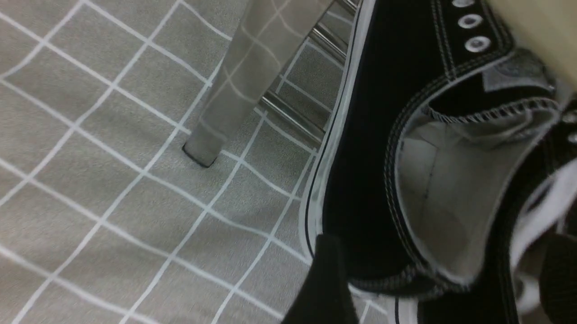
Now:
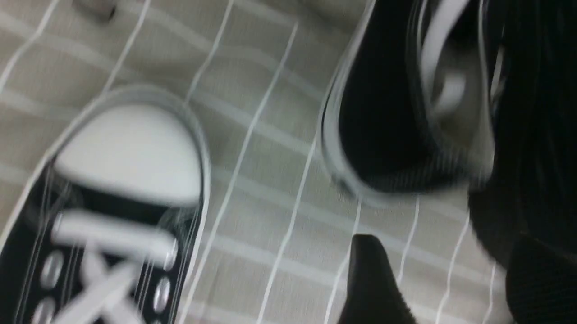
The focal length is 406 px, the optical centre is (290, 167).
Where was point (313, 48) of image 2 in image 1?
hidden
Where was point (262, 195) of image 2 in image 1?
out of view
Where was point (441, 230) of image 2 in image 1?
out of view
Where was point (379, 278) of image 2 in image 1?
on the gripper
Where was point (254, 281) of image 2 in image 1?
out of view
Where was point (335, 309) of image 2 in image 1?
out of view
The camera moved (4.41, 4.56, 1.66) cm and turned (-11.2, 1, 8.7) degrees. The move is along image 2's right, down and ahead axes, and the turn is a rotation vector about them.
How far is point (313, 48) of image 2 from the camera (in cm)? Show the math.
Match in image 1: hidden, so can't triangulate
Depth ≈ 30.0 cm
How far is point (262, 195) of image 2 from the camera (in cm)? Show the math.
Match in image 1: out of view, so can't triangulate
Depth ≈ 27.5 cm
